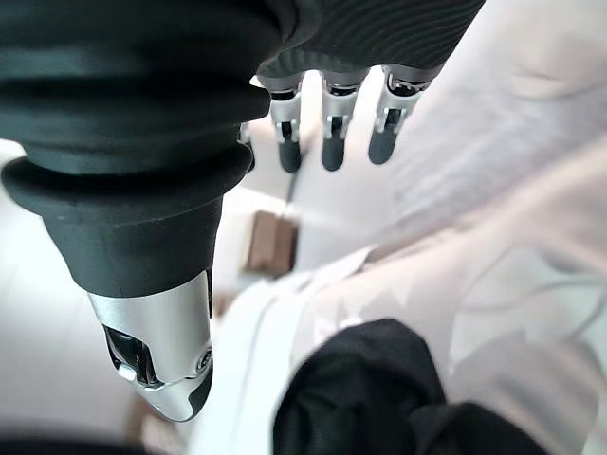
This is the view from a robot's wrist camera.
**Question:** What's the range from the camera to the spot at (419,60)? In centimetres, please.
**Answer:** around 9.6 centimetres

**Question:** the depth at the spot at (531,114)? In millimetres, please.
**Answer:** around 784 millimetres

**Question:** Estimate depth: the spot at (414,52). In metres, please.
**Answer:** around 0.091 metres

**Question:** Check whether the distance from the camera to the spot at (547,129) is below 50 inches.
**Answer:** yes

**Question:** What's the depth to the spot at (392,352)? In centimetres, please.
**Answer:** around 37.7 centimetres

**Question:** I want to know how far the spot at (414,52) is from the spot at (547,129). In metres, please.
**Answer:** around 0.908 metres

